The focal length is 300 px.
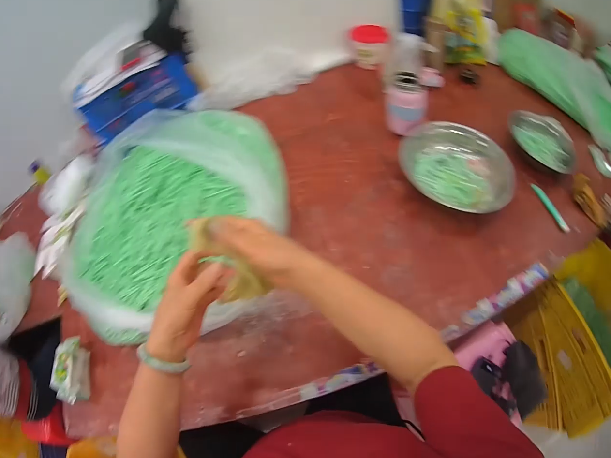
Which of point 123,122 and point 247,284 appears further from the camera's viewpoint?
point 123,122

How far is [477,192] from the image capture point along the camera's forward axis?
0.545 m

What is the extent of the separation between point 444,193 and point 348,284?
34.3 cm

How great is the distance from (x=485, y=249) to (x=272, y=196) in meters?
0.443

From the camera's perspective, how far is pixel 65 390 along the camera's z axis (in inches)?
16.22

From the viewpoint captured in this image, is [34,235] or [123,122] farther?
[34,235]

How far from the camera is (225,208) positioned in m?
0.549

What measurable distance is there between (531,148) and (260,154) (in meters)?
0.703

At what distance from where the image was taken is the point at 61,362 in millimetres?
440

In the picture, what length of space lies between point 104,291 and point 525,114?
110.9 cm

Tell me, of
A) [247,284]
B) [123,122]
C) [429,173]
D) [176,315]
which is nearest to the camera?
[176,315]

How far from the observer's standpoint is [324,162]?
0.670 meters

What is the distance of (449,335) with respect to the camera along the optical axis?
0.432m

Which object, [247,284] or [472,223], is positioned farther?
[472,223]

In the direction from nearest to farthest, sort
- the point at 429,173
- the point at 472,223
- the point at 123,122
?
the point at 472,223, the point at 429,173, the point at 123,122

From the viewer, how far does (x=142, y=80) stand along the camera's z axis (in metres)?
0.647

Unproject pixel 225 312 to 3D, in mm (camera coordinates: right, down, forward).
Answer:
(-132, 140, 469)

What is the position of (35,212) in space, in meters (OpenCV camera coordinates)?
(-1.431, -0.116, 1.095)

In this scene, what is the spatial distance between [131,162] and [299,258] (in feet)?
1.875

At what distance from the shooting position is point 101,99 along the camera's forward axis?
629mm

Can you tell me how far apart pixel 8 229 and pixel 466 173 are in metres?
2.064

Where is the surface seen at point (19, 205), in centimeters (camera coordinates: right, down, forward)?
(-155.9, -16.5, 106.4)

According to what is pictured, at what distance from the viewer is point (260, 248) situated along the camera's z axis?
33.2cm
